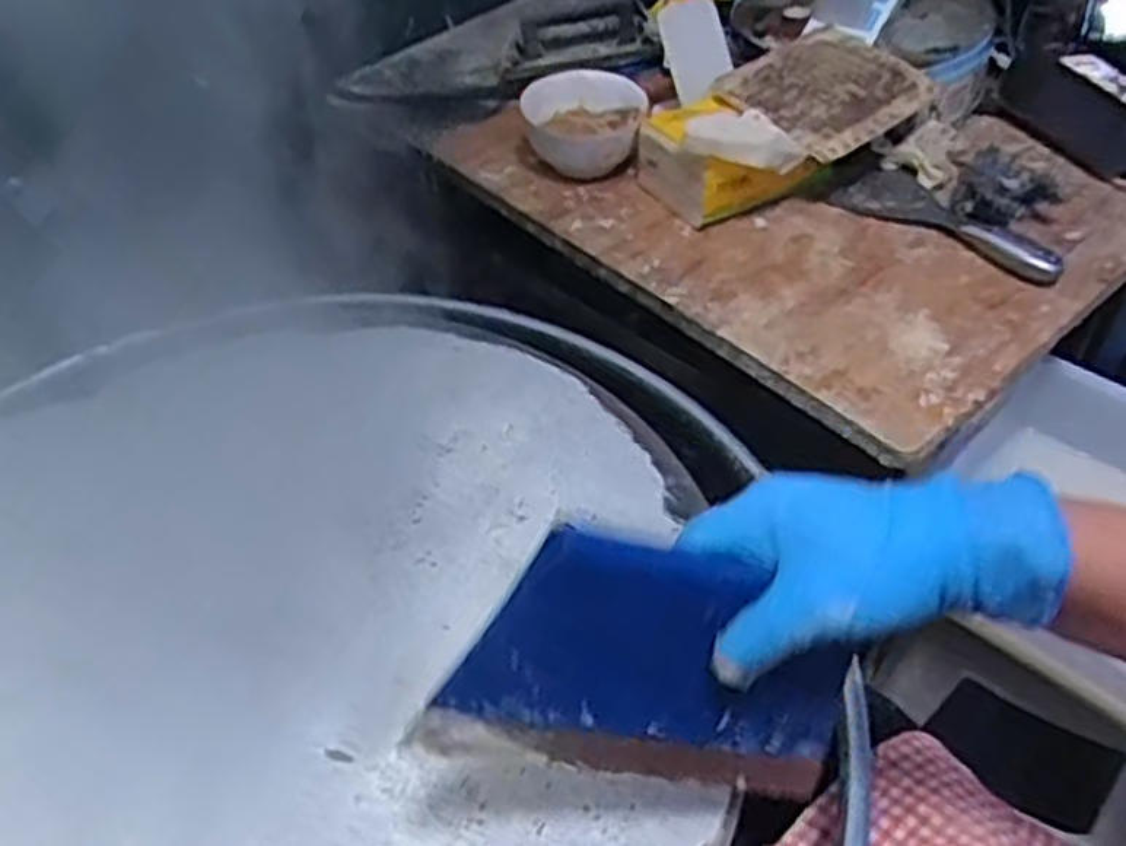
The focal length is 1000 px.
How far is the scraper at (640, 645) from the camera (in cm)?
42.4
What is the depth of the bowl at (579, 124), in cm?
95.2
